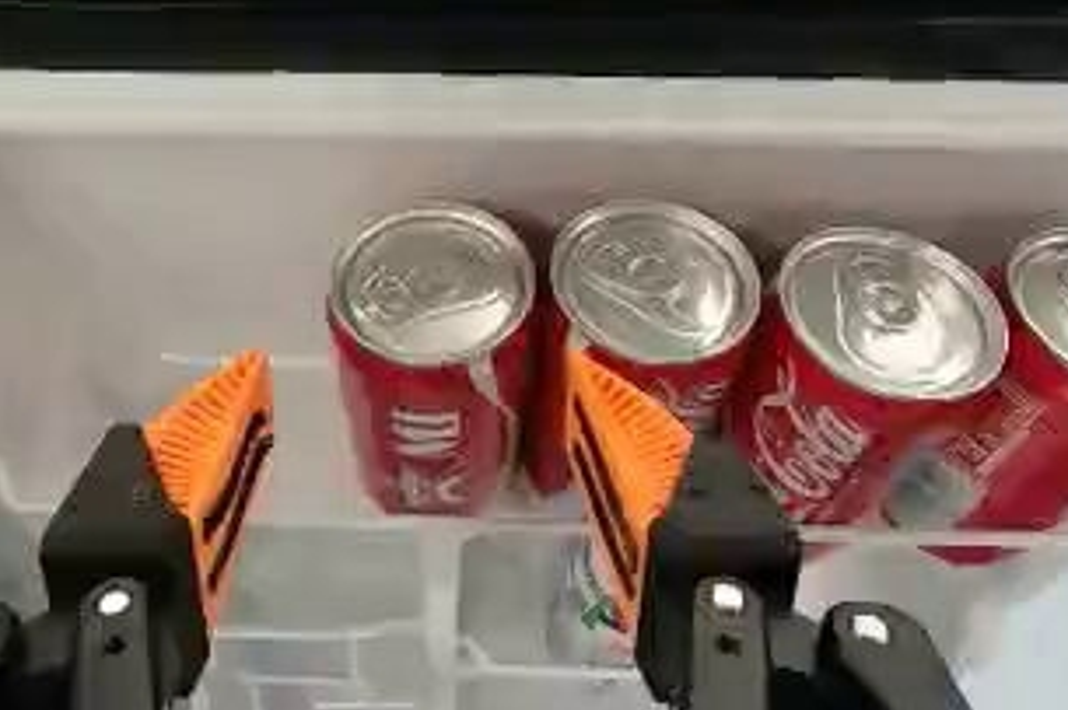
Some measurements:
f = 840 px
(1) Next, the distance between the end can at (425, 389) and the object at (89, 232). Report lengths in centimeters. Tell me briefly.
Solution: Estimated: 12.3cm.
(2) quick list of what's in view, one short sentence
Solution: A row of drink cans, a pale shelf or compartment holding them, and a two-fingered gripper are in view.
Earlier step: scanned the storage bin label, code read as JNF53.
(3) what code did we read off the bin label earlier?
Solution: The bin label code was JNF53.
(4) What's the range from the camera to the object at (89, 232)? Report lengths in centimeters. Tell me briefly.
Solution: Maybe 26.1cm.
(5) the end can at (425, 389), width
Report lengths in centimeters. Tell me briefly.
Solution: I'd put it at 4.9cm.
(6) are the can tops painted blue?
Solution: No, they're bare silver metal.
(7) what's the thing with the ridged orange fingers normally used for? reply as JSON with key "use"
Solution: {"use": "gripping and picking up objects"}
